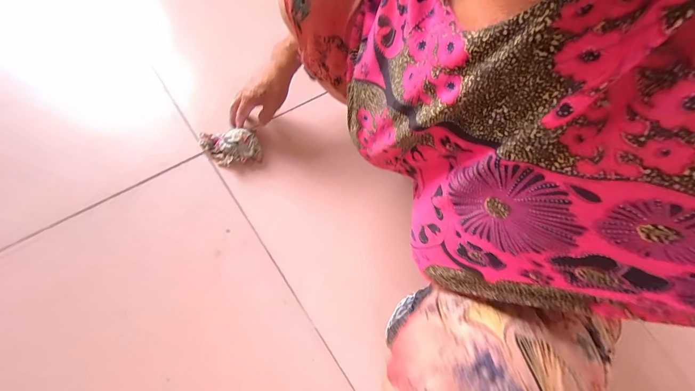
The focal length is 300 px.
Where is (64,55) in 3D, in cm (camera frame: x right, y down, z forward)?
(-38.5, -19.1, 40.6)

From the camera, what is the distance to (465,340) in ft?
0.78

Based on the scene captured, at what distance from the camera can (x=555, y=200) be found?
16.1cm

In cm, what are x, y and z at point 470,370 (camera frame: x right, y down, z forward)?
(8.8, 12.6, 21.5)

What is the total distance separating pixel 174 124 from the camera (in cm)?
90.2

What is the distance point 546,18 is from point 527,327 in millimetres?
233

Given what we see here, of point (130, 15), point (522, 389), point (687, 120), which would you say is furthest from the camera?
point (130, 15)

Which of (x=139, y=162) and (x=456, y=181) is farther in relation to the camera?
(x=139, y=162)

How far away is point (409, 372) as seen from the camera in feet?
0.76

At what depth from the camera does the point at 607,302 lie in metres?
0.19

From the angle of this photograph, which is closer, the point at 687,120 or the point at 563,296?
the point at 687,120

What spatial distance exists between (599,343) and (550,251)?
16.5 centimetres

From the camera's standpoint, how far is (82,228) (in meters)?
0.48

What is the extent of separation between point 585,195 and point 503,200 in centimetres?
4.7

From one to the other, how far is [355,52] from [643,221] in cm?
26.0

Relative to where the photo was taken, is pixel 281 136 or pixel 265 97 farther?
pixel 281 136

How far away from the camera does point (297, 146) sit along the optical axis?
78.5cm

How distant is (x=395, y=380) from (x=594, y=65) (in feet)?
0.78

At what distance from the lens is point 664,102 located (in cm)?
10.4

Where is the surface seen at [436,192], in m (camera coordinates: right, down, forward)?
(0.076, -0.003, 0.256)

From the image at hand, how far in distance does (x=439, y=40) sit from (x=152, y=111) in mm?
811

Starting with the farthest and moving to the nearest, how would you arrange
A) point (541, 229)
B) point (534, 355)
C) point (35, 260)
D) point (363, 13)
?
point (35, 260) > point (363, 13) > point (534, 355) > point (541, 229)

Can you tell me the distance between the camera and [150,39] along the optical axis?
853mm
